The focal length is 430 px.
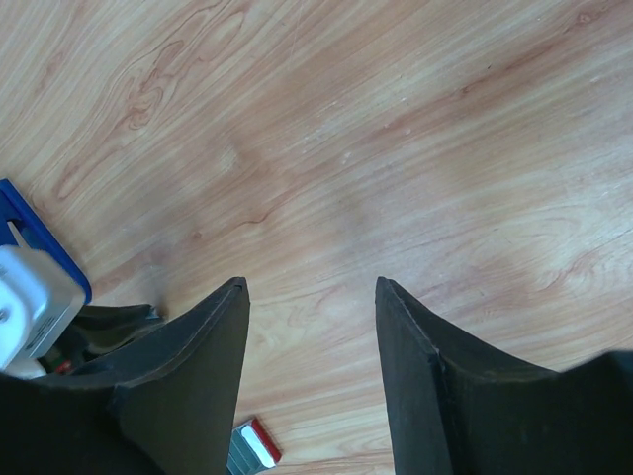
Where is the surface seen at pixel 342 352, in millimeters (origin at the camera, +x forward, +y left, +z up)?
(283, -17, -77)

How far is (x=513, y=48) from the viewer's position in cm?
19.4

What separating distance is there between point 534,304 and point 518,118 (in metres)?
0.094

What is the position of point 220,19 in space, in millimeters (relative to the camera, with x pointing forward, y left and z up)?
(260, 60, 135)

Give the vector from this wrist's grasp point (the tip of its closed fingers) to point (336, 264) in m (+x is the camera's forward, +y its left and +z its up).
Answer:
(0.118, -0.021, 0.000)

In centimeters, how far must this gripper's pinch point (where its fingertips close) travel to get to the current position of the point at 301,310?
14.4

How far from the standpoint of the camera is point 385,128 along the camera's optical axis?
0.231m

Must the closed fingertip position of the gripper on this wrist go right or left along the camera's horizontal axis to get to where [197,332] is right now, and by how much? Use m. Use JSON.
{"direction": "left", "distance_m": 0.018}

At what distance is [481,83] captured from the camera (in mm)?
204

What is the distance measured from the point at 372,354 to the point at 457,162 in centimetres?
13.1

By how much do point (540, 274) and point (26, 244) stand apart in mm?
425

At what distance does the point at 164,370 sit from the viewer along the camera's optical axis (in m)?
0.071

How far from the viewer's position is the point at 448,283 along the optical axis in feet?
0.777

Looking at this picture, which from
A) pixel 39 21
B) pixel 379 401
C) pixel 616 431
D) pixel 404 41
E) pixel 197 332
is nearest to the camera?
pixel 616 431

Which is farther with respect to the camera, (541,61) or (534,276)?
(534,276)

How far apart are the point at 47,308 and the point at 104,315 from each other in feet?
0.358

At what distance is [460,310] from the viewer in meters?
0.238

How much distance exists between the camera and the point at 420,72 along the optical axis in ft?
0.705

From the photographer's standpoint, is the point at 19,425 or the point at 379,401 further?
the point at 379,401

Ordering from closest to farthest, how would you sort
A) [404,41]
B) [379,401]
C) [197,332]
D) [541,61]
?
1. [197,332]
2. [541,61]
3. [404,41]
4. [379,401]

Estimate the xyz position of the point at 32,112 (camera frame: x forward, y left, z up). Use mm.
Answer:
(370, 253, 111)

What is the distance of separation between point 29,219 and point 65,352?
0.238 m

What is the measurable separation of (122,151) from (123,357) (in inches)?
11.44

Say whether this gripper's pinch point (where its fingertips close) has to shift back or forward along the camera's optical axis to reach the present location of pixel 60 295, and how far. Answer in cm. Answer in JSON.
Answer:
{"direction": "forward", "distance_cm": 4.7}

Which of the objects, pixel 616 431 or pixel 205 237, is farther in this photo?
pixel 205 237

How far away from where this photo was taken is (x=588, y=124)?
188 millimetres

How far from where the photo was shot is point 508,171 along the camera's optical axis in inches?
8.19
